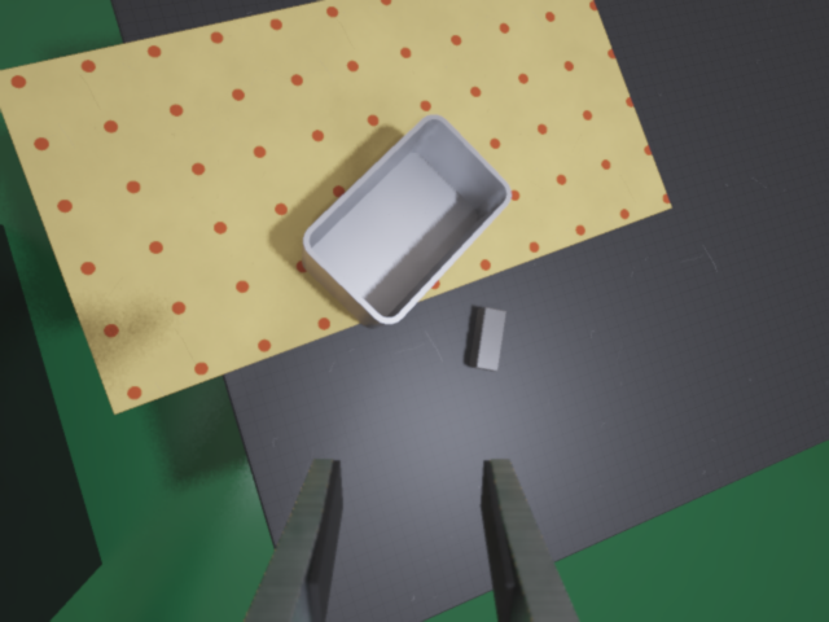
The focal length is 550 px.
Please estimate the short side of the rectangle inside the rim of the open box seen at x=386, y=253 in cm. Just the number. 8.2
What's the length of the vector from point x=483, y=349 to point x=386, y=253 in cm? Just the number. 11.2
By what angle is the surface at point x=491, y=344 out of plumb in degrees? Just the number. 90
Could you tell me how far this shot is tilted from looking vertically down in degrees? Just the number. 14
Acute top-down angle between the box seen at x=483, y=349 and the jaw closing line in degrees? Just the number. 81
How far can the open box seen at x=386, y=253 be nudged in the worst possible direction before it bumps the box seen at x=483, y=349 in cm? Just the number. 4.9
